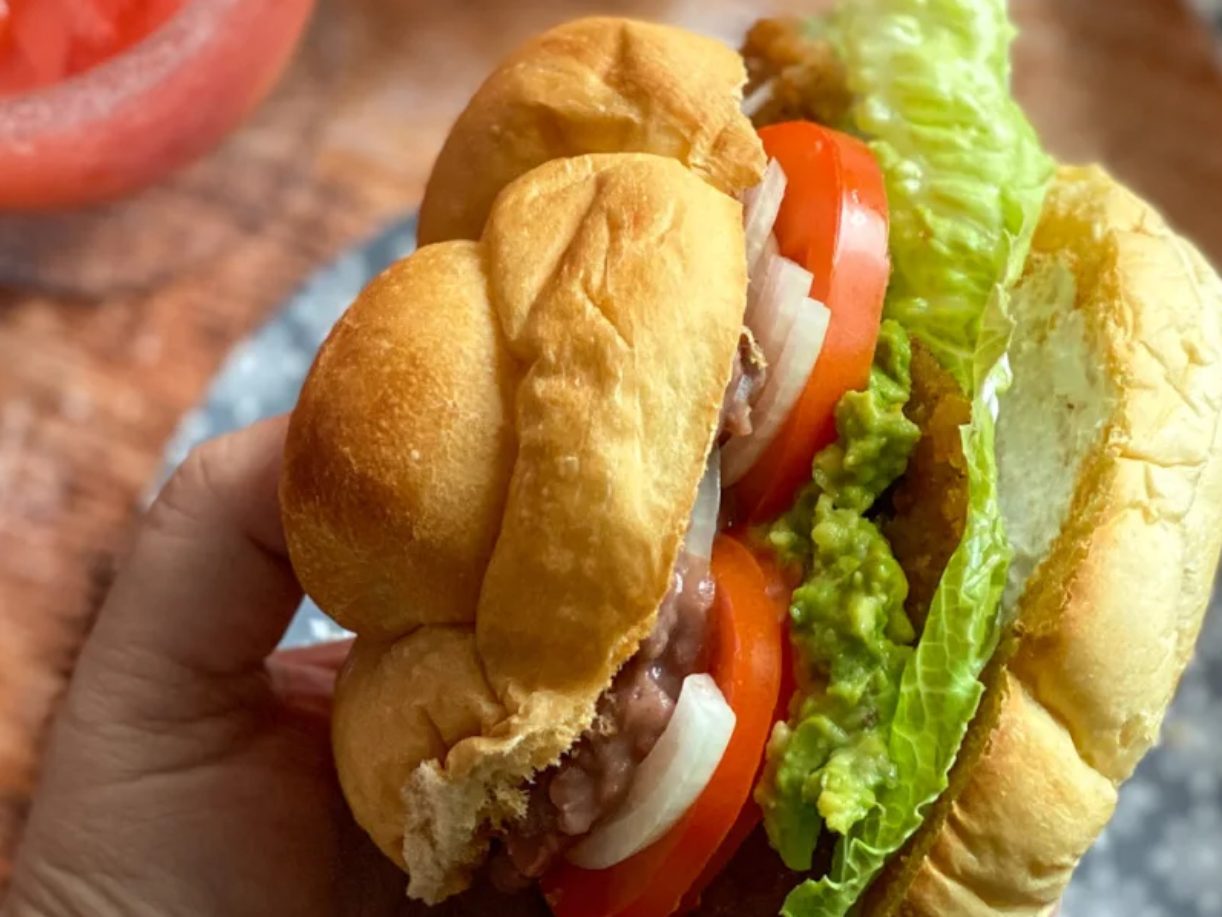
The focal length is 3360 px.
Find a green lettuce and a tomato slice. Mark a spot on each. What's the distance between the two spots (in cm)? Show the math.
Green lettuce: at (940, 669), depth ≈ 40.9 cm
Tomato slice: at (842, 281), depth ≈ 41.5 cm
Difference across the image ≈ 4.9 cm
Depth difference = 41.5 − 40.9 = 0.6 cm
Total distance = √(difference across the image² + depth difference²) = √(4.9² + 0.6²) = 4.9 cm
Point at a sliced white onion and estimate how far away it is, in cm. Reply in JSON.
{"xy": [666, 776], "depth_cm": 40.4}
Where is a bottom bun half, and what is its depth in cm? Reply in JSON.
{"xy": [1072, 603], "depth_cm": 40.7}
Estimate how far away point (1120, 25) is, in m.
0.588
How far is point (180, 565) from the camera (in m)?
0.452
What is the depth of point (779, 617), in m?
0.417
